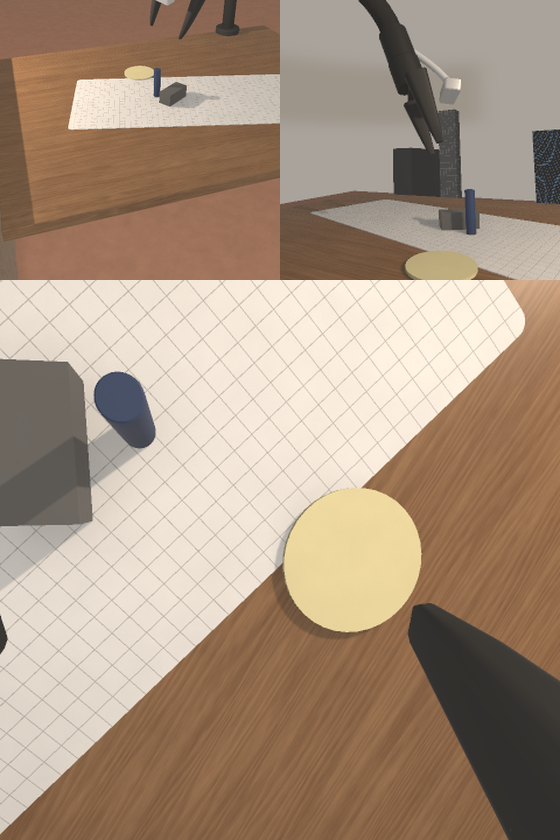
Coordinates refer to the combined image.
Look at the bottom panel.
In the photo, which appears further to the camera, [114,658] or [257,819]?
[257,819]

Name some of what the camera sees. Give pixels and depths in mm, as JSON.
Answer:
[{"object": "coaster", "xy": [352, 559], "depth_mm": 278}, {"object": "block", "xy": [39, 442], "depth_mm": 197}, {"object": "cylinder", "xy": [125, 408], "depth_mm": 159}]

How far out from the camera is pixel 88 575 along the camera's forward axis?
24.3 cm

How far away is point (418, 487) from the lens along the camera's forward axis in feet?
0.946

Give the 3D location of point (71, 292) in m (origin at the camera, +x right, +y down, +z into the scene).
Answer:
(-0.114, -0.146, 0.220)

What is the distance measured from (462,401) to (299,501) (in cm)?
13.1

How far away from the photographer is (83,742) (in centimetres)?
25.7

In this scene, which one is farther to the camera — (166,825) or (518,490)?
(518,490)

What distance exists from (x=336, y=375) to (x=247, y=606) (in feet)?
0.514

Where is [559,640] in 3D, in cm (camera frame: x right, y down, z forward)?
(21.4, 6.2, 33.6)

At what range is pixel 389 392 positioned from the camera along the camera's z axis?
0.272 meters

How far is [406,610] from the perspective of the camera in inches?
11.81

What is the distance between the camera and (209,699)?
0.274m

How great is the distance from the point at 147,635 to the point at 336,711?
0.469 feet

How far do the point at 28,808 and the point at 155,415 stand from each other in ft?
0.848

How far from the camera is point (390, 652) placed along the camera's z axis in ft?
0.990

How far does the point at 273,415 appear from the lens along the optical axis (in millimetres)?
256
